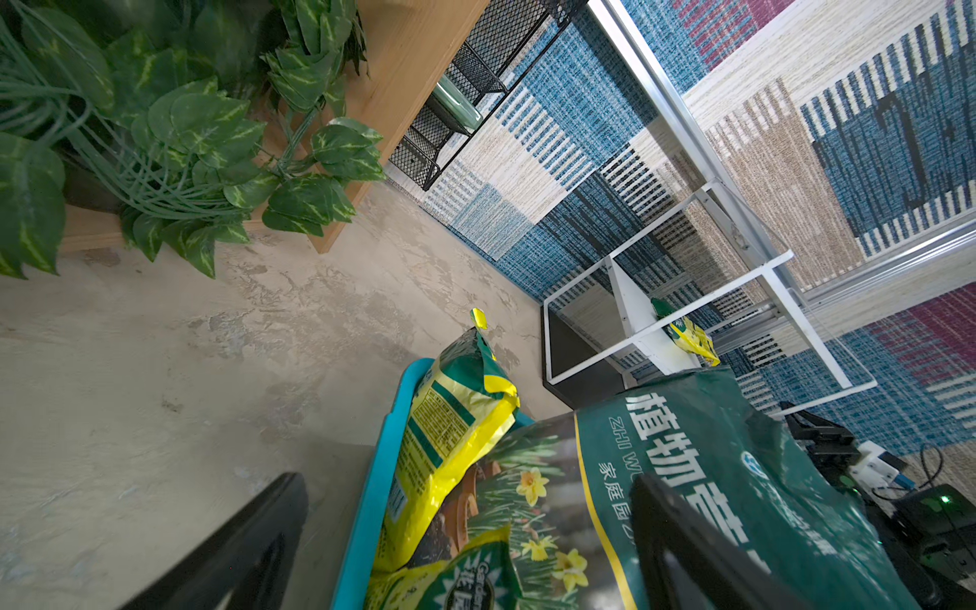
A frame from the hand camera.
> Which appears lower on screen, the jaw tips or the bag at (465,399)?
In the picture, the jaw tips appear lower than the bag at (465,399).
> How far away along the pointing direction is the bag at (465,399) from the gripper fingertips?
11.5 centimeters ahead.
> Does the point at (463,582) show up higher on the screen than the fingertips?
No.
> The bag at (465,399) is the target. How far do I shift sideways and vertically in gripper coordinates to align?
It's 0.5 centimeters left and 7.4 centimeters down in the gripper's frame.
